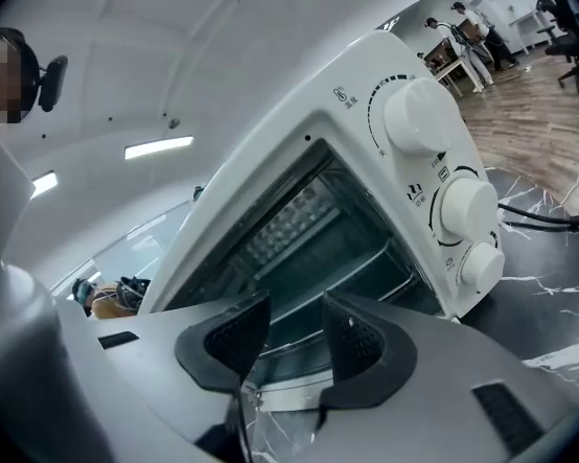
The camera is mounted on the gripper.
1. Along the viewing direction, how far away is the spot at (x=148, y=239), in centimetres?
around 233.4 centimetres
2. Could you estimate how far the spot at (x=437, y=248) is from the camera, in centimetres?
around 7.9 centimetres
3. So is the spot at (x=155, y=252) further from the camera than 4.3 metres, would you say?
no
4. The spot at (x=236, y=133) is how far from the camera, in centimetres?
around 297.3 centimetres
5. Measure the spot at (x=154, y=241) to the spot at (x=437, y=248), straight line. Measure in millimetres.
around 3434 millimetres
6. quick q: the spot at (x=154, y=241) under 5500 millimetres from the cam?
yes
